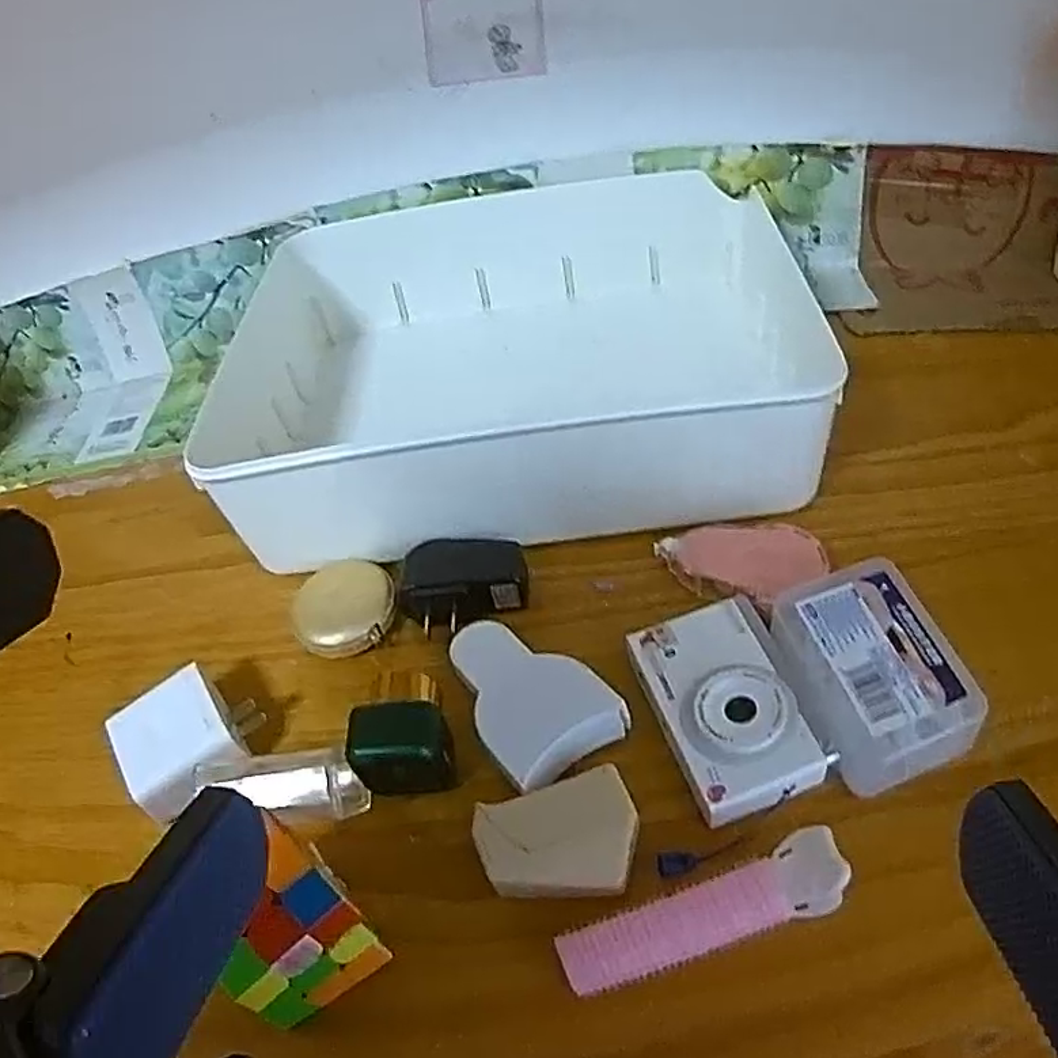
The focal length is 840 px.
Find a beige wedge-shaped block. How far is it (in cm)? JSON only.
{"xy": [556, 848], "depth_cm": 29.2}
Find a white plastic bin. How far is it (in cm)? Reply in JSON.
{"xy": [515, 480], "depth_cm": 38.0}
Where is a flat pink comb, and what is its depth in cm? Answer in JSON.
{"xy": [690, 926], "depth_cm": 26.9}
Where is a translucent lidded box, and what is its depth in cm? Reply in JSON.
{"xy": [879, 686], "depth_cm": 31.3}
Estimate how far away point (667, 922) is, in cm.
27.0
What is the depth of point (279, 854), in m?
0.26
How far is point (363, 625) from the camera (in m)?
0.38
